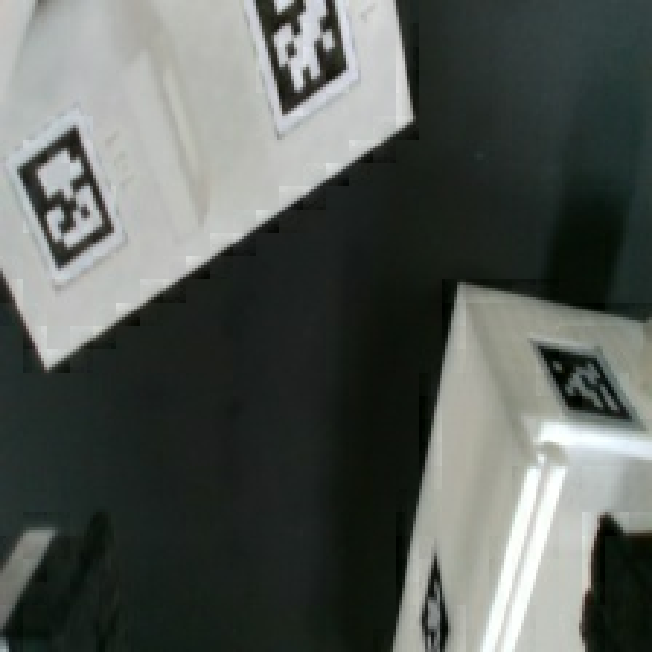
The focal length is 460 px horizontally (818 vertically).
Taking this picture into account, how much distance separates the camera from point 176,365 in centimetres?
16.6

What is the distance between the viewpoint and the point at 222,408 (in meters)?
0.172

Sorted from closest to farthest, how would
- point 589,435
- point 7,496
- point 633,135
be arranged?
1. point 589,435
2. point 633,135
3. point 7,496

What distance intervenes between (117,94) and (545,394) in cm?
12.9

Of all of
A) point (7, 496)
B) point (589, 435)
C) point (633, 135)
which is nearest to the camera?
point (589, 435)

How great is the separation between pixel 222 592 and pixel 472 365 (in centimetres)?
11.9

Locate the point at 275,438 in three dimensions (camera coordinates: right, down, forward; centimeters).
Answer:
(-2.1, 2.5, 17.6)

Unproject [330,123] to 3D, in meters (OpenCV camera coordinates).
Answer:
(0.000, -0.032, 0.133)

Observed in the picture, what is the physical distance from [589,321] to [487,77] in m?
0.062

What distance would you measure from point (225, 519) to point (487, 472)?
105mm

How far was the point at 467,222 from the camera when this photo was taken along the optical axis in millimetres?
156

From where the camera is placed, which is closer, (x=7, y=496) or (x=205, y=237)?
(x=205, y=237)

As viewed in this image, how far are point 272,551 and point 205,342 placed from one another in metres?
0.060

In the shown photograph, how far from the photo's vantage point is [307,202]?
0.152m

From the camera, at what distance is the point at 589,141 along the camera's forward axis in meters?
0.150

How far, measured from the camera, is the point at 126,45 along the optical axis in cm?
12.5

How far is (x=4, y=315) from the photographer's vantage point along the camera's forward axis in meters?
0.158

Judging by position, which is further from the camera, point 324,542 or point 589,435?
point 324,542

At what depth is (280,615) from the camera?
0.201 meters

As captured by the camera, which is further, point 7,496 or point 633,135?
point 7,496

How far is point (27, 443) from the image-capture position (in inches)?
6.78

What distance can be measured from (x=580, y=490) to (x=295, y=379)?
0.119 meters

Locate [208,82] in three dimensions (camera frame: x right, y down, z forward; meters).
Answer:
(-0.034, -0.037, 0.128)
